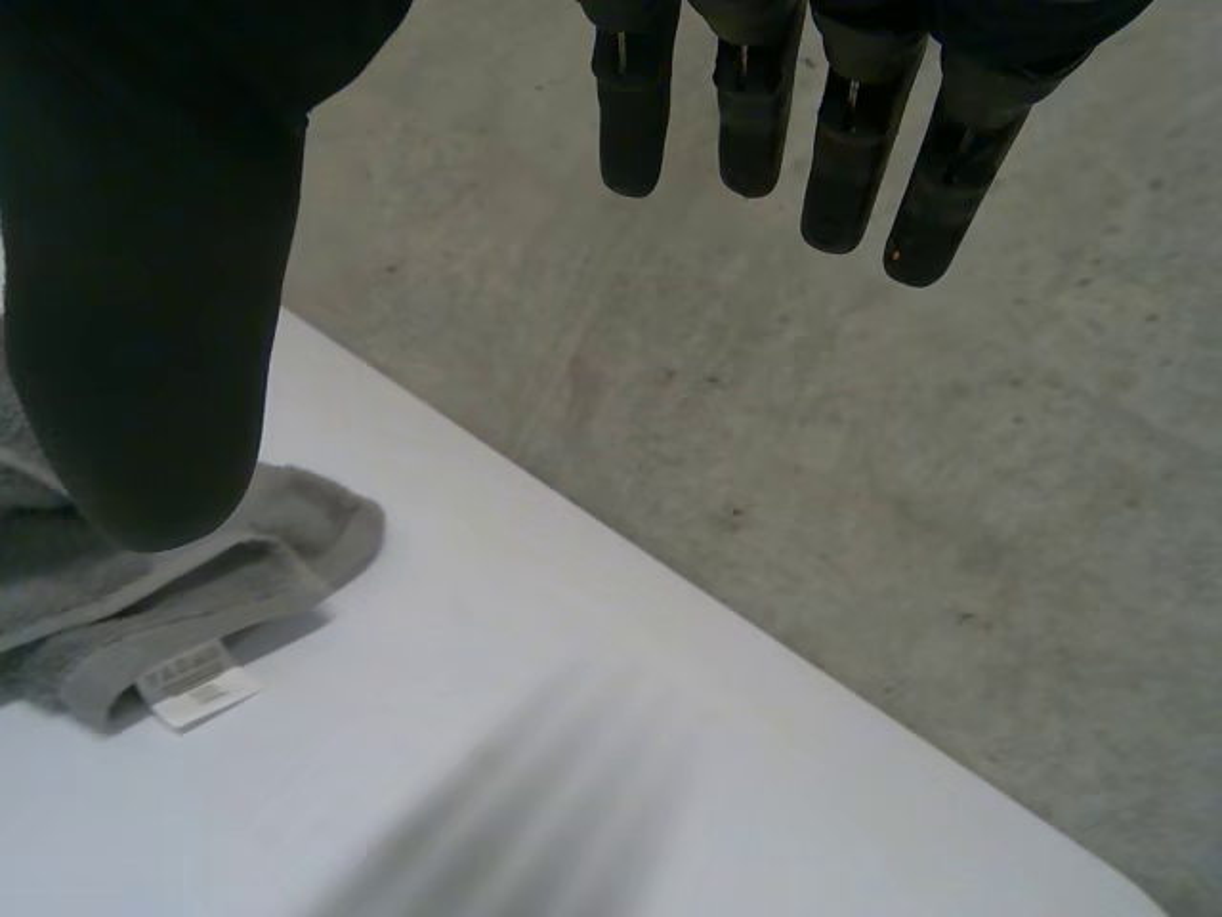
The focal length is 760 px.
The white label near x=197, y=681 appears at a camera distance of 32.9 centimeters.
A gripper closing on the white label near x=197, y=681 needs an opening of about 4.0 centimeters.
